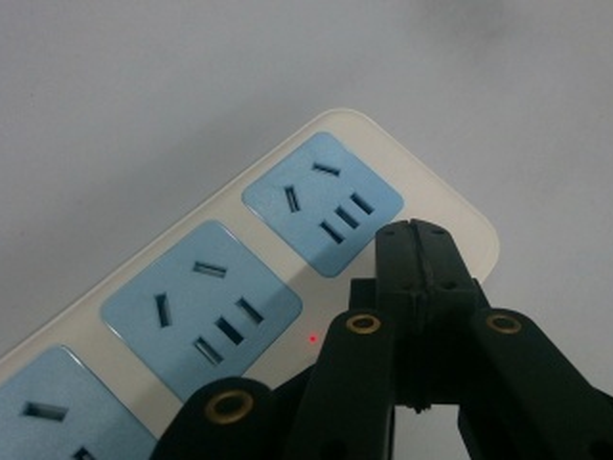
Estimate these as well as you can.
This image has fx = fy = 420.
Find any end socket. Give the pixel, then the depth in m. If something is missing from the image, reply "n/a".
x=322, y=202, 0.115 m
